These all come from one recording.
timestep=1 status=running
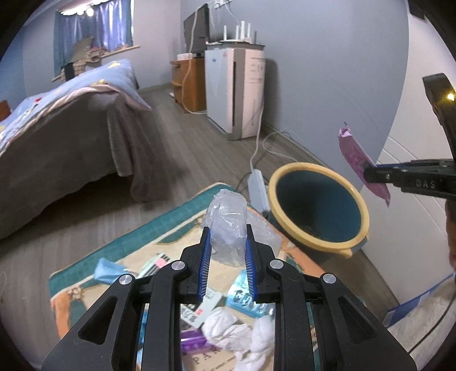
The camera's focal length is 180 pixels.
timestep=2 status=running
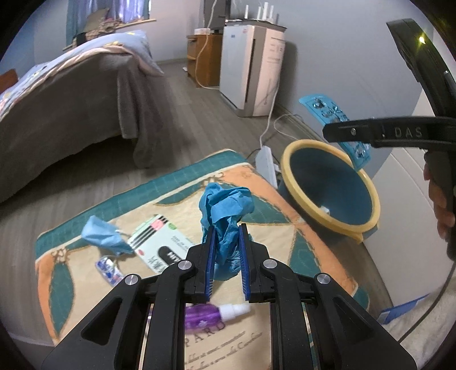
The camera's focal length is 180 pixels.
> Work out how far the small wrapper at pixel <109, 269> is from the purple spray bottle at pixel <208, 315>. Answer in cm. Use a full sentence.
A straight line from the small wrapper at pixel <109, 269> to the purple spray bottle at pixel <208, 315> would be 15.2 cm long.
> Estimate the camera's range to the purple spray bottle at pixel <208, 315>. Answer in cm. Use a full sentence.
The estimated depth of the purple spray bottle at pixel <208, 315> from the camera is 16.0 cm.
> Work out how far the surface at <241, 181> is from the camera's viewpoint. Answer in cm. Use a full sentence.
Measured from the camera, the surface at <241, 181> is 31.9 cm away.
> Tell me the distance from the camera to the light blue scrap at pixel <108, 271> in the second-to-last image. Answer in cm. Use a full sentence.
The distance between the lens and the light blue scrap at pixel <108, 271> in the second-to-last image is 21.2 cm.
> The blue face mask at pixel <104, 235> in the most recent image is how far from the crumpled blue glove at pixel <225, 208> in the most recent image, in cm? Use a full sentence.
The distance from the crumpled blue glove at pixel <225, 208> in the most recent image to the blue face mask at pixel <104, 235> in the most recent image is 19.9 cm.
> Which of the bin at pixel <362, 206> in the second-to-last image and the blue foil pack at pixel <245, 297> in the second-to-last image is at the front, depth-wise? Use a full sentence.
The nearer to the camera, of the bin at pixel <362, 206> in the second-to-last image and the blue foil pack at pixel <245, 297> in the second-to-last image, is the blue foil pack.
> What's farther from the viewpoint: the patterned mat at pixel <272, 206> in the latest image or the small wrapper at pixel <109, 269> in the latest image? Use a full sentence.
Between the patterned mat at pixel <272, 206> in the latest image and the small wrapper at pixel <109, 269> in the latest image, the greater distance from the camera belongs to the patterned mat.
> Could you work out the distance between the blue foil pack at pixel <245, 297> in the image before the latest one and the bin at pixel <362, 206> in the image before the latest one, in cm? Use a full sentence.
Going straight from the blue foil pack at pixel <245, 297> in the image before the latest one to the bin at pixel <362, 206> in the image before the latest one covers 33.5 cm.
